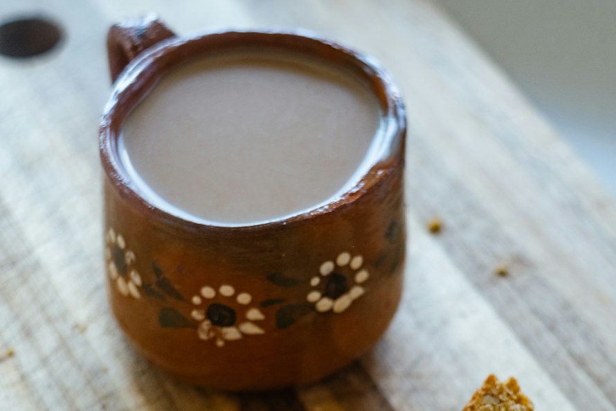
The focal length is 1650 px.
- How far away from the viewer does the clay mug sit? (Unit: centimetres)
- ~42.5 cm
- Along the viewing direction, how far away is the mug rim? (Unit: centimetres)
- ~46.5 cm
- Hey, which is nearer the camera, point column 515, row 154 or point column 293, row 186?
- point column 293, row 186
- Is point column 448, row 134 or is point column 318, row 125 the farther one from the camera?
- point column 448, row 134
